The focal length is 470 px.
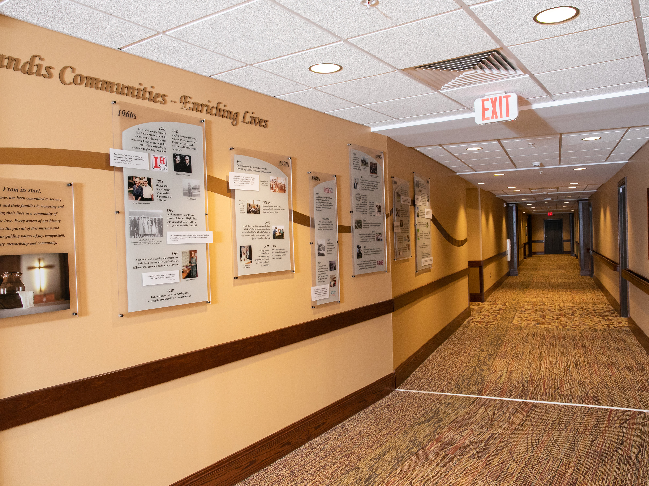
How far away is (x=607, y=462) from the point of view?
350 centimetres

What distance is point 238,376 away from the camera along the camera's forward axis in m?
3.36

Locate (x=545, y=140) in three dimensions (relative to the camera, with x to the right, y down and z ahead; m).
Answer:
(2.60, -1.21, 5.60)

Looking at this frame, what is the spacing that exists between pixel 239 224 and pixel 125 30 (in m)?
1.40

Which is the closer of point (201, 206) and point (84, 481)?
point (84, 481)

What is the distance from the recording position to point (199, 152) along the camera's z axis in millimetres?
3070

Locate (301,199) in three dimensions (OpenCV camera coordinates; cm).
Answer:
(-19, -36, 397)

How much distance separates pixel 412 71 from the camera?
3255mm

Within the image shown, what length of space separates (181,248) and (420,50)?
1894 millimetres

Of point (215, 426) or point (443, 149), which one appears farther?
point (443, 149)

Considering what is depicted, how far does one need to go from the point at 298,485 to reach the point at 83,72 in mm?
2928

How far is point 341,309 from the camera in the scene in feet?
14.5

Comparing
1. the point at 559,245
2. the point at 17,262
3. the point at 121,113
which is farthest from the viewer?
the point at 559,245

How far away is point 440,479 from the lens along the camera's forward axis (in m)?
3.33

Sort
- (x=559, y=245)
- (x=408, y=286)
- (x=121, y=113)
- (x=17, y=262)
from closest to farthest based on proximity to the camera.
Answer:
(x=17, y=262)
(x=121, y=113)
(x=408, y=286)
(x=559, y=245)

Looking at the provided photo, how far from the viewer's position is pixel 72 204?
2430 mm

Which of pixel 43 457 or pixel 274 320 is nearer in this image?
pixel 43 457

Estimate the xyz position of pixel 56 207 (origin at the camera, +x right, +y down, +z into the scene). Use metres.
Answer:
(-1.36, -0.18, 2.37)

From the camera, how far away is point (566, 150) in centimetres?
631

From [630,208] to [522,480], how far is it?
562 cm

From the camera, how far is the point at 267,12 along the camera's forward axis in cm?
228

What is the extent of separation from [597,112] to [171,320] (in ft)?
13.1

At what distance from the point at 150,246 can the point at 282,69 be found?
1.42 m
